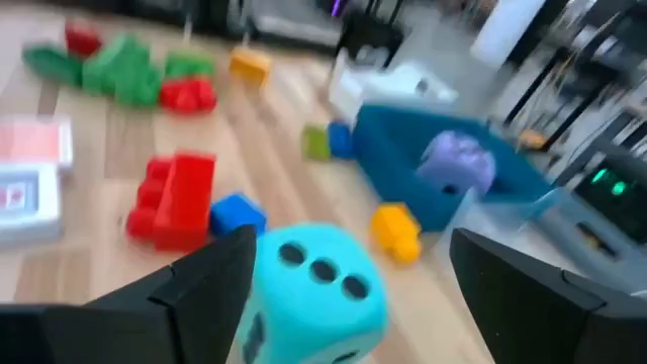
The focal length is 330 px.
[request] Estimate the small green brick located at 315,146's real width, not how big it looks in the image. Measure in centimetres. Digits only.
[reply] 3.6
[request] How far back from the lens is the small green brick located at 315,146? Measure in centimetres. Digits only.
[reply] 43.5
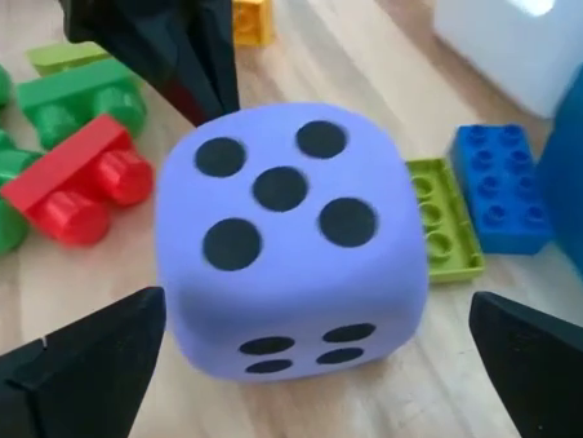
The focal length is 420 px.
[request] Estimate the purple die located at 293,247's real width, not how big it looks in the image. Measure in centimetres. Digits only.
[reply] 7.7
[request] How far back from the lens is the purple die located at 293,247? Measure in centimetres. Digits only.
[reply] 11.7
